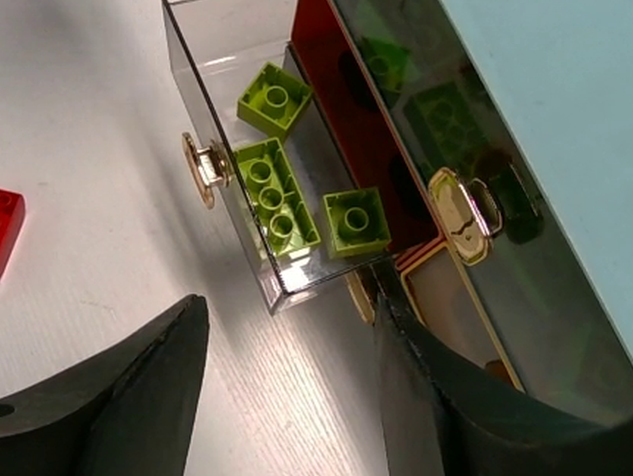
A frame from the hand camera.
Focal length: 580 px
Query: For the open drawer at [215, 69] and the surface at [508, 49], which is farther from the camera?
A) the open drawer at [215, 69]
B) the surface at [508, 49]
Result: A) the open drawer at [215, 69]
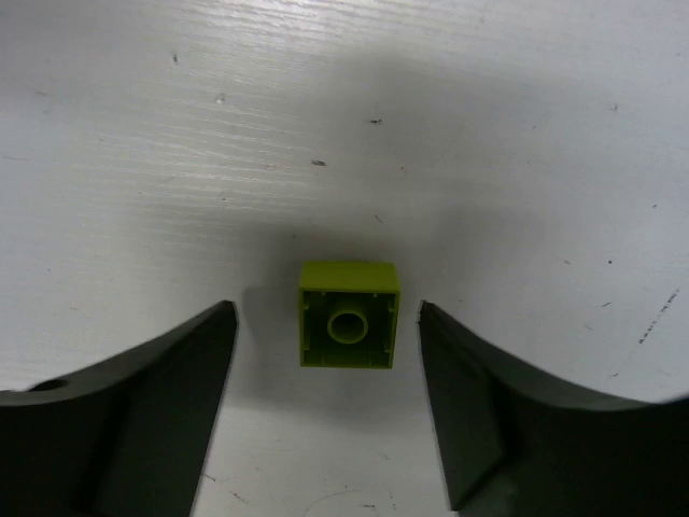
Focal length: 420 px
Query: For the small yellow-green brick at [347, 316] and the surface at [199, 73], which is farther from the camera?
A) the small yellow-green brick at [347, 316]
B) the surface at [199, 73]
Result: A) the small yellow-green brick at [347, 316]
